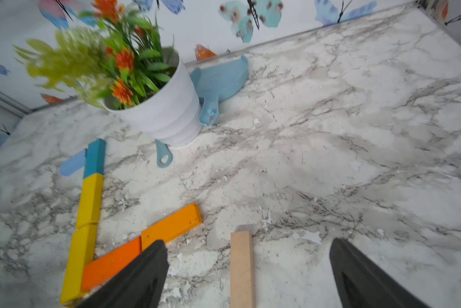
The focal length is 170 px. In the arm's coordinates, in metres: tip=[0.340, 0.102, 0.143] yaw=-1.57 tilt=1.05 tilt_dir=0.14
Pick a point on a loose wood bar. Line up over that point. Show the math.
Loose wood bar: pixel (242, 279)
Going straight down, the gripper lands at: (272, 263)
Error right in the image ≈ -0.034 m
Error up in the image ≈ -0.015 m
Image right, in the arm's axes = (cos(yaw), sin(yaw)) = (cos(-1.57), sin(-1.57)) = (0.001, -1.000)
Image up, in the arm's axes = (-sin(yaw), cos(yaw)) = (1.000, 0.001)
Move = error right × image right + error up × image up = -0.034 × (0.001, -1.000) + (-0.015) × (1.000, 0.001) = (-0.015, 0.034) m
Target = tip + move = (0.340, 0.102) + (-0.015, 0.034) = (0.325, 0.136) m
Distance to move = √((-0.015)² + 0.034²) = 0.037 m
Already lined up (within 0.02 m)? 0.037 ≥ 0.02, so no
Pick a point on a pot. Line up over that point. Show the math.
Pot: pixel (168, 110)
Going straight down, the gripper lands at: (272, 263)
Error right in the image ≈ -0.124 m
Error up in the image ≈ 0.170 m
Image right, in the arm's axes = (cos(yaw), sin(yaw)) = (cos(-1.57), sin(-1.57)) = (0.001, -1.000)
Image up, in the arm's axes = (-sin(yaw), cos(yaw)) = (1.000, 0.001)
Move = error right × image right + error up × image up = -0.124 × (0.001, -1.000) + 0.170 × (1.000, 0.001) = (0.170, 0.124) m
Target = tip + move = (0.340, 0.102) + (0.170, 0.124) = (0.510, 0.226) m
Distance to move = √(0.170² + 0.124²) = 0.210 m
Already lined up (within 0.02 m)? 0.210 ≥ 0.02, so no
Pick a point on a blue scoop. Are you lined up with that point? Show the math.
Blue scoop: pixel (221, 78)
Going straight down, the gripper lands at: (272, 263)
Error right in the image ≈ -0.087 m
Error up in the image ≈ 0.331 m
Image right, in the arm's axes = (cos(yaw), sin(yaw)) = (cos(-1.57), sin(-1.57)) = (0.001, -1.000)
Image up, in the arm's axes = (-sin(yaw), cos(yaw)) = (1.000, 0.001)
Move = error right × image right + error up × image up = -0.087 × (0.001, -1.000) + 0.331 × (1.000, 0.001) = (0.331, 0.087) m
Target = tip + move = (0.340, 0.102) + (0.331, 0.087) = (0.671, 0.189) m
Distance to move = √(0.331² + 0.087²) = 0.342 m
Lined up (within 0.02 m)? 0.342 ≥ 0.02, so no
